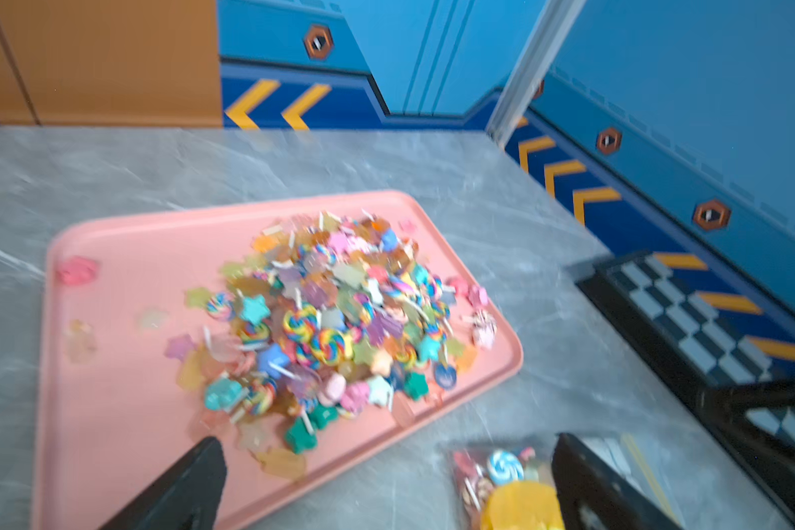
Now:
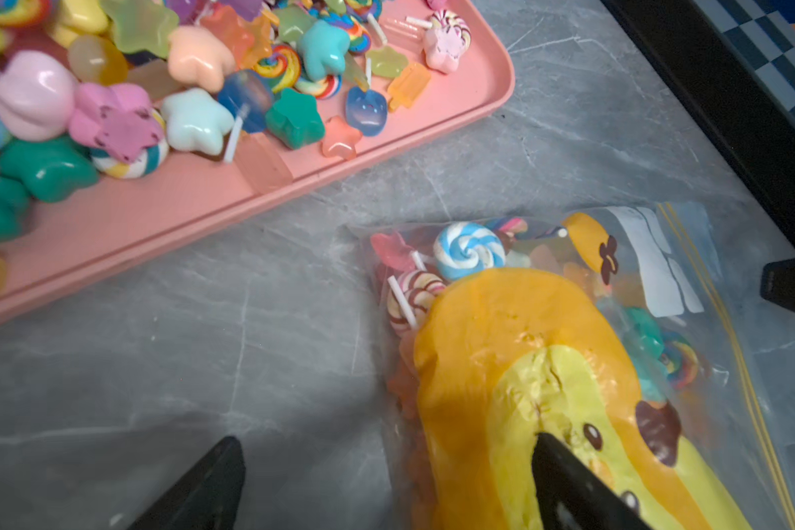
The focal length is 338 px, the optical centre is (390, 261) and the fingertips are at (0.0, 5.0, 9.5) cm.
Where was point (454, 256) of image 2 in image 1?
[497, 470]
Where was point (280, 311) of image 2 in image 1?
[410, 493]
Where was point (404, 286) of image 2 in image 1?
[472, 485]
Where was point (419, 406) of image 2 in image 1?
out of view
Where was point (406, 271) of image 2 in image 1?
[473, 476]
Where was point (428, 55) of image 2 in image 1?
[475, 341]
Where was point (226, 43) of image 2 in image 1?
[390, 353]
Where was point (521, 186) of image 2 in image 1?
[532, 419]
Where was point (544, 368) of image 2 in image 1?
out of view
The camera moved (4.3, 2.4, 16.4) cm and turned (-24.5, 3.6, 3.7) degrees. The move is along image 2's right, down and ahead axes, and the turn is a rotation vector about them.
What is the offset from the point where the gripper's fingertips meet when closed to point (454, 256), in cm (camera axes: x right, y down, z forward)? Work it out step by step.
Match in image 1: (497, 470)
Lens distortion: small, but non-square pixels can throw off triangulation
Depth ≈ 12.2 cm
Right of the camera = (x - centre x) * depth / focal length = (454 - 390) * 12.2 / 338 = 2.3 cm
Down from the camera = (y - centre y) * depth / focal length = (256 - 261) * 12.2 / 338 = -0.2 cm
Offset = (right, down, depth) - fingertips = (2.3, -0.2, 12.2) - (0.0, 5.0, 9.5) = (2.3, -5.2, 2.7) cm
If I closed now, would that point be between the fingertips? no
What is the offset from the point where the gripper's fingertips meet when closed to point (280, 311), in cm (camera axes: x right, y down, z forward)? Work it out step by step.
Match in image 1: (410, 493)
Lens distortion: small
Without the rotation = (410, 493) rotated by (24.5, -3.6, -3.7) degrees = (395, 319)
Shift in x = 395 - 280 = 115 px
Pixels from centre = 395 - 390 = 5 px
Depth = (focal length * move right - pixels from centre * move ahead) / shift = (338 * 4.3 - 5 * 16.4) / 115 = (1453.4 - 82) / 115 = 1371.4 / 115 = 11.9 cm
Right of the camera ≈ -3.9 cm
Down from the camera ≈ 1.6 cm
Offset = (right, down, depth) - fingertips = (-3.9, 1.6, 11.9) - (0.0, 5.0, 9.5) = (-3.9, -3.4, 2.4) cm
If I closed now, would that point be between the fingertips? no
